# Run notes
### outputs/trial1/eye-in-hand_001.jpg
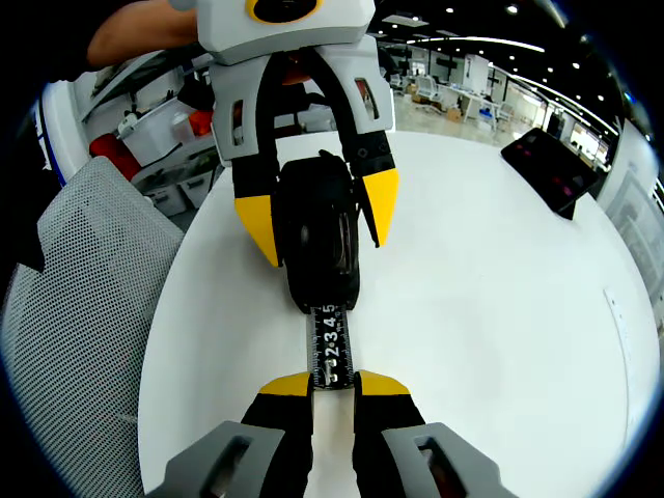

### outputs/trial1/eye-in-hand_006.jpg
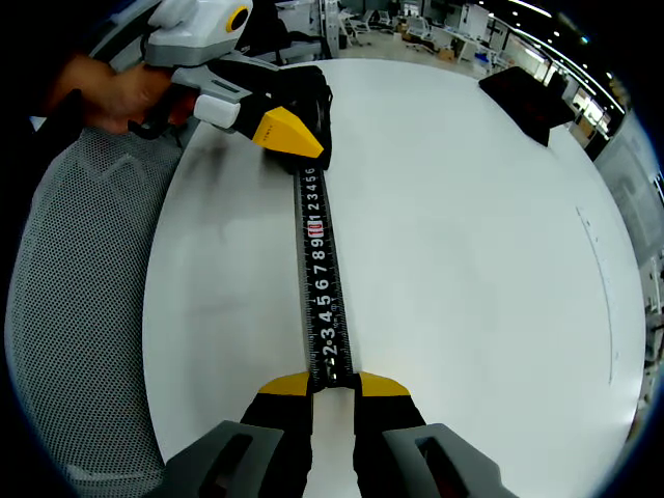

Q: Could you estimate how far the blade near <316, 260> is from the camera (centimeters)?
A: 13.3 cm
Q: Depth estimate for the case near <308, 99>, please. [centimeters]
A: 14.3 cm
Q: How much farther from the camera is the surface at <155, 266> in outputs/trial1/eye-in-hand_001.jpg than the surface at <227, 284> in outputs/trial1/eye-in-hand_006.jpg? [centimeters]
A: 3.9 cm
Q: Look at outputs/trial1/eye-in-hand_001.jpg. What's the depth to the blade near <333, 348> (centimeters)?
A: 12.5 cm
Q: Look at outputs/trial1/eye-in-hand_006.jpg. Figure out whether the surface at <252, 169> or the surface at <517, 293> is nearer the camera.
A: The surface at <517, 293>
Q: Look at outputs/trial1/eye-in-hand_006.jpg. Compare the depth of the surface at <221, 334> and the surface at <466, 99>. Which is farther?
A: The surface at <466, 99>
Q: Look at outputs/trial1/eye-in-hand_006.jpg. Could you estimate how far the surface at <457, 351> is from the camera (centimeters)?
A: 12.9 cm
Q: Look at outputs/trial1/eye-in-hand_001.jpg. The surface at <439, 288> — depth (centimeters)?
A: 16.5 cm
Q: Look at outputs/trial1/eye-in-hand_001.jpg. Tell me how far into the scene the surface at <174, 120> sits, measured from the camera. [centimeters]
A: 67.4 cm
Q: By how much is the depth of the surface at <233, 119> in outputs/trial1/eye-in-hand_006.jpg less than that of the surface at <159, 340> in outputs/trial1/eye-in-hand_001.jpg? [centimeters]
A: 2.5 cm
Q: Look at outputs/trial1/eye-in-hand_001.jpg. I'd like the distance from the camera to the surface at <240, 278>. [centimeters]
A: 18.3 cm
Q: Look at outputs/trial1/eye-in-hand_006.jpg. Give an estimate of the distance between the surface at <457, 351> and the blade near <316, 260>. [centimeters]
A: 11.6 cm
